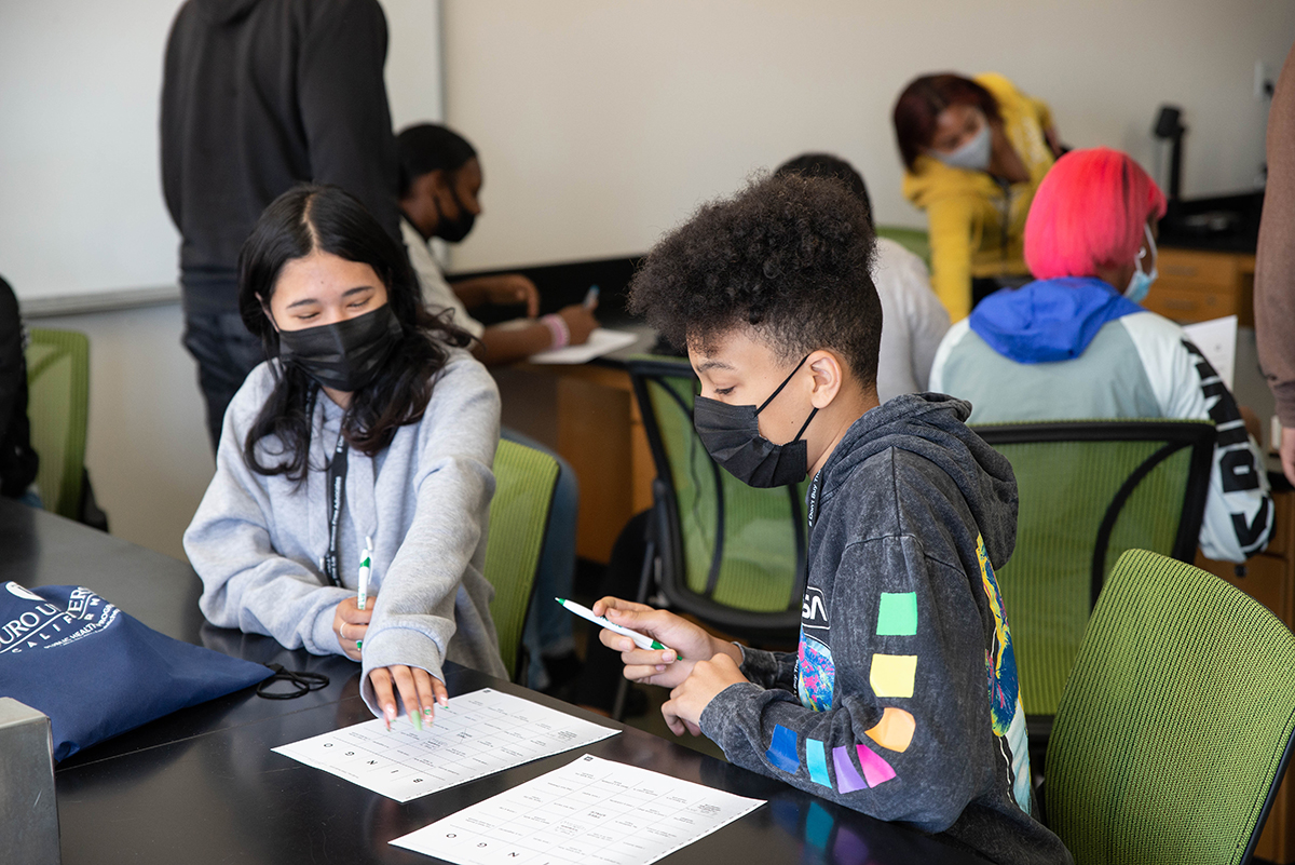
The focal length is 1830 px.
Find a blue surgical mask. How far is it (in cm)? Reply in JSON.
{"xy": [1139, 276], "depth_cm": 236.6}
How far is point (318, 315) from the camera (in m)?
1.948
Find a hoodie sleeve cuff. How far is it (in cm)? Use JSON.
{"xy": [394, 656], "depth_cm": 161.2}
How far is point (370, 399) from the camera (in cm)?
200.2
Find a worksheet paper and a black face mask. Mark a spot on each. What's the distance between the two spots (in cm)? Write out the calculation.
Worksheet paper: at (445, 745), depth ≈ 151.8 cm
Black face mask: at (749, 442), depth ≈ 155.0 cm
Offset in the image plane ≈ 35.8 cm
Depth offset = 155.0 − 151.8 = 3.2 cm
Distance = √(offset in the image plane² + depth offset²) = √(35.8² + 3.2²) = 35.9 cm
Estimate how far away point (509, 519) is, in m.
2.135
